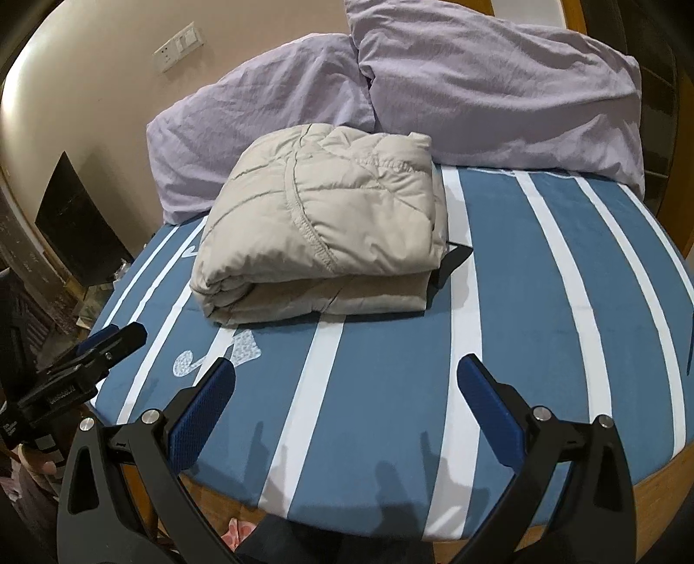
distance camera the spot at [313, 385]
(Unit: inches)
That's 8.5 in.

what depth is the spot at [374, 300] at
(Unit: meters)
That's 0.234 m.

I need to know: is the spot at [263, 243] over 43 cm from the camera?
No

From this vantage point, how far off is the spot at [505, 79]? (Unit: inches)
10.8 in, roughly.

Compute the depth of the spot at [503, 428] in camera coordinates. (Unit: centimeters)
6.5 cm.

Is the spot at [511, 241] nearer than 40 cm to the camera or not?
Yes

